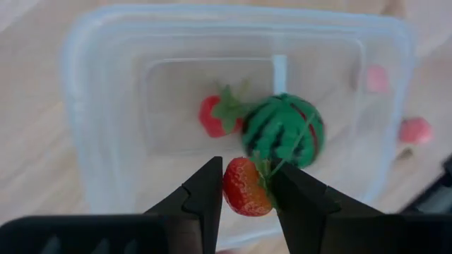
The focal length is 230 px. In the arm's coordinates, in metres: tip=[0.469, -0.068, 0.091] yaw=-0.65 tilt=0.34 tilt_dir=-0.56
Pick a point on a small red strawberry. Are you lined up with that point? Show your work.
Small red strawberry: pixel (245, 186)
Going straight down, the gripper lands at: (249, 168)
Gap right in the image: about -0.008 m
Gap up in the image: about 0.000 m
Image right, in the arm's axes = (cos(yaw), sin(yaw)) = (cos(-0.65), sin(-0.65)) = (0.796, -0.605)
Image up, in the arm's axes = (-sin(yaw), cos(yaw)) = (0.605, 0.796)
Move = gap right * image right + gap up * image up = -0.008 * (0.796, -0.605) + 0.000 * (0.605, 0.796) = (-0.006, 0.005) m
Target = tip + move = (0.469, -0.068) + (-0.006, 0.005) = (0.463, -0.063) m
Length of the move = sqrt((-0.006)^2 + 0.005^2) = 0.008 m
Lined up (within 0.02 m)? 0.008 < 0.02, so yes
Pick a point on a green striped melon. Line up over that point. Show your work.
Green striped melon: pixel (282, 138)
Going straight down, the gripper lands at: (249, 168)
Gap right in the image: about 0.041 m
Gap up in the image: about -0.003 m
Image right, in the arm's axes = (cos(yaw), sin(yaw)) = (cos(-0.65), sin(-0.65)) = (0.796, -0.605)
Image up, in the arm's axes = (-sin(yaw), cos(yaw)) = (0.605, 0.796)
Move = gap right * image right + gap up * image up = 0.041 * (0.796, -0.605) + (-0.003) * (0.605, 0.796) = (0.031, -0.027) m
Target = tip + move = (0.469, -0.068) + (0.031, -0.027) = (0.500, -0.095) m
Length of the move = sqrt(0.031^2 + (-0.027)^2) = 0.041 m
Lined up before the move (within 0.02 m)? 0.041 >= 0.02, so no
